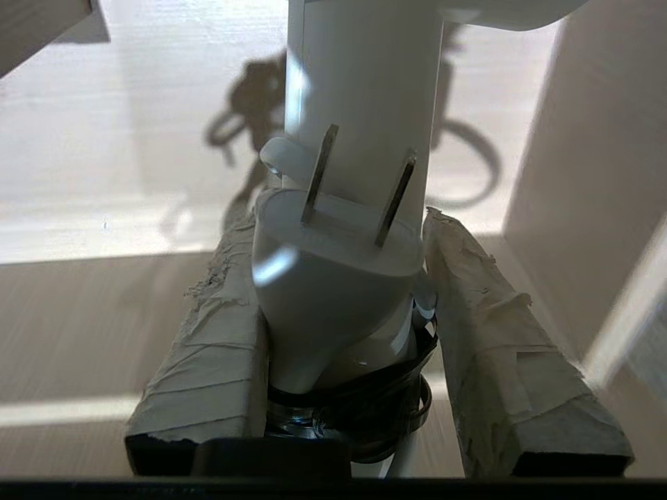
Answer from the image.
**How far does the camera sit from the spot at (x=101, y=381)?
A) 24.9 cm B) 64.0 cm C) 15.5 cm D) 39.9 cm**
A

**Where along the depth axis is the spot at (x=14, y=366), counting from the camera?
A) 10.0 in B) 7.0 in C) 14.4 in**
A

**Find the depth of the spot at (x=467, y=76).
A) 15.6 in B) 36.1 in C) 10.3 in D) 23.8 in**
C

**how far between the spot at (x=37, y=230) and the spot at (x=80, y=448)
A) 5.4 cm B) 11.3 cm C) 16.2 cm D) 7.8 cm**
C

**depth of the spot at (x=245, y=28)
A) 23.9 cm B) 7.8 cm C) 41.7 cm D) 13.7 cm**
A

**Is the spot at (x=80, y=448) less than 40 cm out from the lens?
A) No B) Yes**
B

